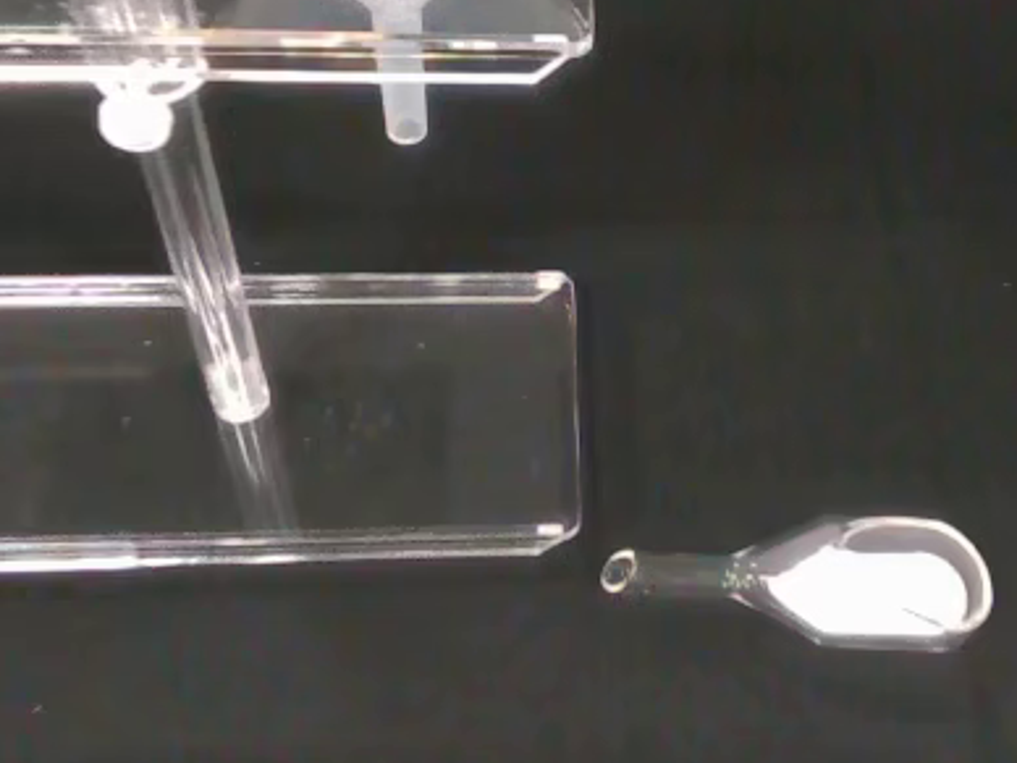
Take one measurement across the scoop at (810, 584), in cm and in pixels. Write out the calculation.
True span ~ 10.8 cm
Edge pixels: (601, 584), (989, 584)
Apparent span = 989 - 601 = 388 px
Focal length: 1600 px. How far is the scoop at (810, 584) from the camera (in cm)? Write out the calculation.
Depth = focal length * true span / apparent span = 1600 * 10.8 / 388 = 44.5 cm
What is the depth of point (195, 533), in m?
0.452
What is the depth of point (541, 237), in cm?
52.8
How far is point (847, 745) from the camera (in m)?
0.425
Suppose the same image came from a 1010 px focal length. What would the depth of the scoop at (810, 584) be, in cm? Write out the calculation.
Depth = focal length * true span / apparent span = 1010 * 10.8 / 388 = 28.1 cm
